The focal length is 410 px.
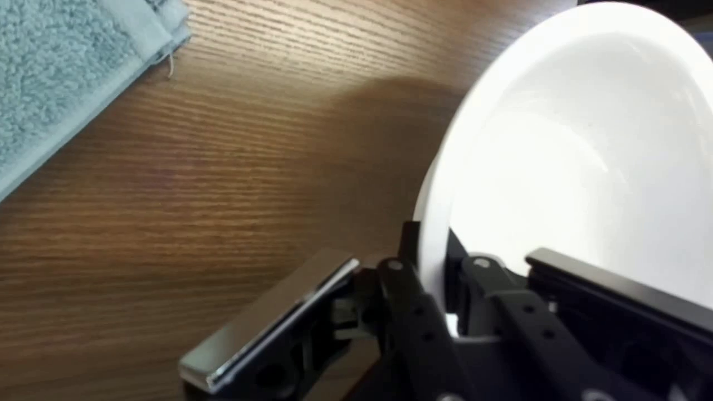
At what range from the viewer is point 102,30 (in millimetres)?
146

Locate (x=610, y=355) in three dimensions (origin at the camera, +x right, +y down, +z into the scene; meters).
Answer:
(0.065, 0.039, 0.106)

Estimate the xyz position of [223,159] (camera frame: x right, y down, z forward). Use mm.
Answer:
(-62, -20, 187)

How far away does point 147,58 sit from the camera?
6.06 inches

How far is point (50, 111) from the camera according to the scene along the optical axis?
14.2 cm

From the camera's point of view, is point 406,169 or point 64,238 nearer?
point 64,238

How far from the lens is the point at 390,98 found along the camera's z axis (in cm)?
22.1

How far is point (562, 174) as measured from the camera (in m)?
0.217

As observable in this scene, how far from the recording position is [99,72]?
0.148 metres

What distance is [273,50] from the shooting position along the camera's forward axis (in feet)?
0.625

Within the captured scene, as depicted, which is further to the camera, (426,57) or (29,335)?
(426,57)

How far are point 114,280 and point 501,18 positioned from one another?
0.250 m

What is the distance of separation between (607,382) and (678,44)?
161mm

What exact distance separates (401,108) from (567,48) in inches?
3.59

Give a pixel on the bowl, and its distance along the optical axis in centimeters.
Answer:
(535, 166), 21.2 centimeters

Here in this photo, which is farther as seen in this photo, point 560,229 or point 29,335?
point 560,229

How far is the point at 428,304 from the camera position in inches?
3.94

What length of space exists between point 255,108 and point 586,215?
0.184 m
